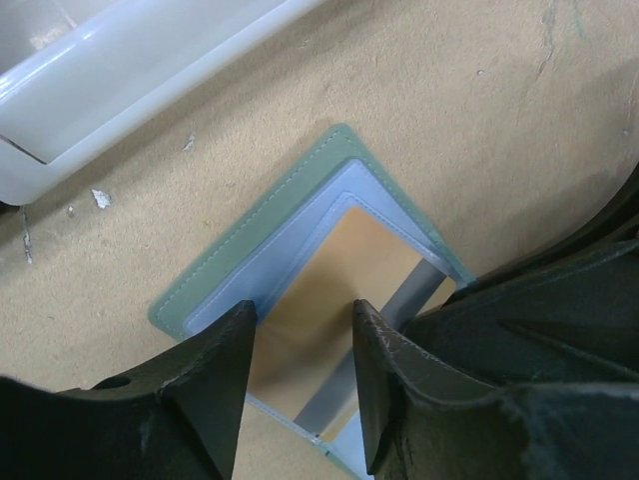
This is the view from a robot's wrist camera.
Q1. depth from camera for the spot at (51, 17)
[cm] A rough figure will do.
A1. Roughly 12 centimetres.

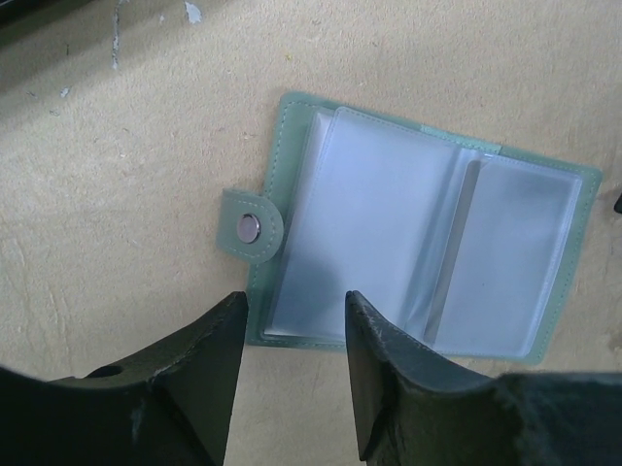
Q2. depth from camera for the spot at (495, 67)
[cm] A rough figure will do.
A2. Roughly 16 centimetres.

